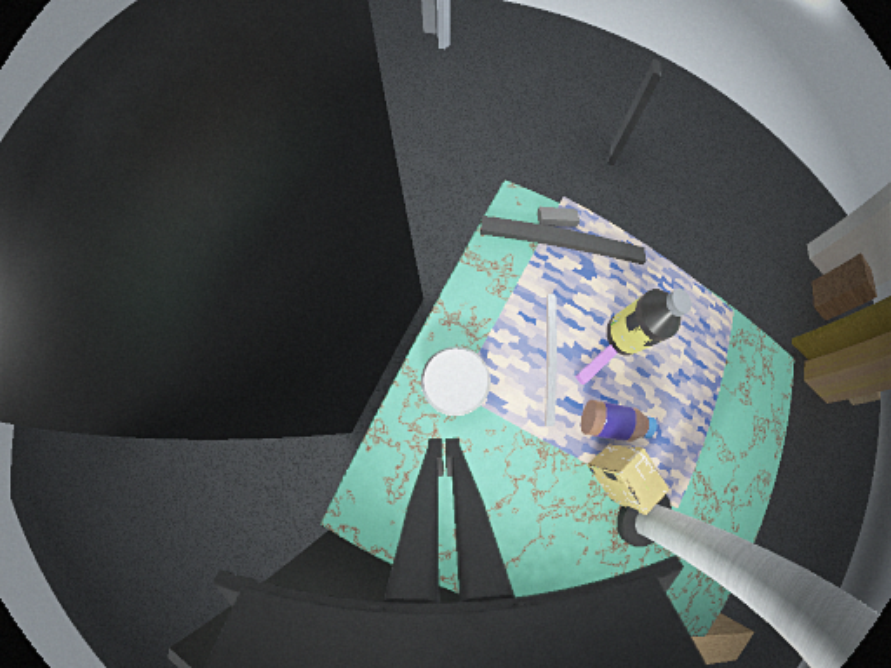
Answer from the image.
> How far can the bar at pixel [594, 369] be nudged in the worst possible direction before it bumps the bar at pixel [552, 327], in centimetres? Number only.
3.1
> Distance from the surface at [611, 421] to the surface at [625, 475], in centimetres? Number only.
7.7
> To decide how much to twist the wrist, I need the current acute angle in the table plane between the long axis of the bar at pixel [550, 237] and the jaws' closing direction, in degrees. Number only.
10
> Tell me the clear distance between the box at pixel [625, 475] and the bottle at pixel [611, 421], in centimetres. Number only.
0.8
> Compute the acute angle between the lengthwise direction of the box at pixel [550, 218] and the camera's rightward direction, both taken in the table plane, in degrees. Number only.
1
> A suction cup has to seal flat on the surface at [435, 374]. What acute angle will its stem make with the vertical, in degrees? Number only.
1
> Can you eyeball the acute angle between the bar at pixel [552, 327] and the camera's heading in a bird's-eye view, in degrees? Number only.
7
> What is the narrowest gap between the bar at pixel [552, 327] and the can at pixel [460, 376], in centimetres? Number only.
8.0
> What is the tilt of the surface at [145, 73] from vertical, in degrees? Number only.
0
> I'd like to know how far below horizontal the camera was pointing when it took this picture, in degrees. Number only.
74
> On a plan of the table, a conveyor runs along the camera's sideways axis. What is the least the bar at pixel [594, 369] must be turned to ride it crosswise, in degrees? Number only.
56
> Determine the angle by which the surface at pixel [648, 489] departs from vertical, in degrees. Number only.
90
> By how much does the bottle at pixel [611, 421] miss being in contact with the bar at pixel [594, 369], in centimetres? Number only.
2.3
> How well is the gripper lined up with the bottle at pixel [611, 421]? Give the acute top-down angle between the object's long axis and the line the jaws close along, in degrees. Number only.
15
